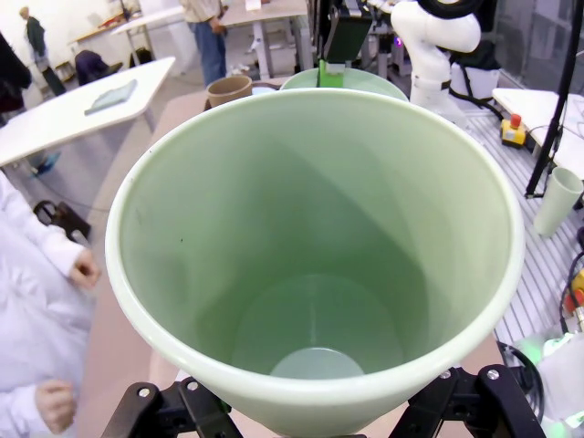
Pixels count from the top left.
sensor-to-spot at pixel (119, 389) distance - 38cm
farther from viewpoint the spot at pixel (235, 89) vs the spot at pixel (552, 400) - the spot at pixel (235, 89)
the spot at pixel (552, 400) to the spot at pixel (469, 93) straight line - 217cm
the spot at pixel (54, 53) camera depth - 379cm
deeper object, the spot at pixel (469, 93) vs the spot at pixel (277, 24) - the spot at pixel (277, 24)
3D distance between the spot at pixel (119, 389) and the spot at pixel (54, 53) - 575cm
